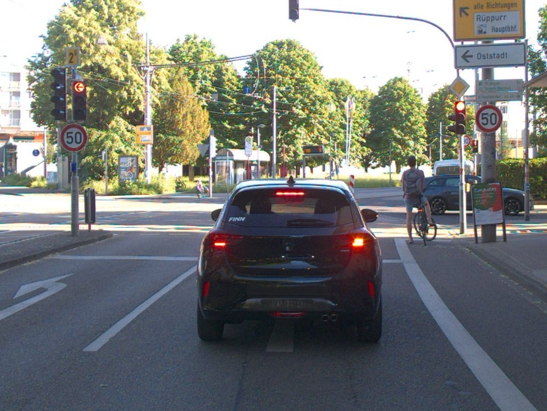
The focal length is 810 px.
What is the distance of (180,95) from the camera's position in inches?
2487

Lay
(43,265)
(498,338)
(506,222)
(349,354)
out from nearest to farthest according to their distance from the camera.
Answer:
(349,354) < (498,338) < (43,265) < (506,222)

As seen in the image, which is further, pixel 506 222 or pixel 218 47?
pixel 218 47

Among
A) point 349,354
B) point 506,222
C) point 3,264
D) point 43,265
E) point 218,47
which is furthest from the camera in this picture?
point 218,47

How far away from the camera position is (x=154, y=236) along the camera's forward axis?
62.3 ft

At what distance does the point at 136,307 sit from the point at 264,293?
2856 millimetres

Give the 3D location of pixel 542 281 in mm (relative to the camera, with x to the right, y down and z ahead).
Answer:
(3520, 949, 10387)

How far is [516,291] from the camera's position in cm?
1039

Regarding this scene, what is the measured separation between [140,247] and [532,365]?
1084 cm

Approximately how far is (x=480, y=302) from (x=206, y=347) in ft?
13.0

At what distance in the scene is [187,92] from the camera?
63604 millimetres

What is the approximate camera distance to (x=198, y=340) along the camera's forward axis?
24.5 feet

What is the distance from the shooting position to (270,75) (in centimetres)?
7384

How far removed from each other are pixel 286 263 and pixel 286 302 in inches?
12.5

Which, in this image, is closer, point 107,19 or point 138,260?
point 138,260

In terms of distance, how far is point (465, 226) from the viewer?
22.5 m

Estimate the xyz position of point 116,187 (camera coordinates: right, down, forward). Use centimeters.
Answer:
(-1084, -120, 5654)

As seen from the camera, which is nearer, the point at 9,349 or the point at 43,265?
the point at 9,349

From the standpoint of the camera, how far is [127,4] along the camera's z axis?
59.7 meters

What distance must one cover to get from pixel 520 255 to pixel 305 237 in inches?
304

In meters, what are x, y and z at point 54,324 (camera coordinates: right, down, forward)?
(-2.17, 1.12, 8.17)

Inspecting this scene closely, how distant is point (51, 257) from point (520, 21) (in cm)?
1065

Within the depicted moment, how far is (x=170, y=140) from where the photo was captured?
62524 mm
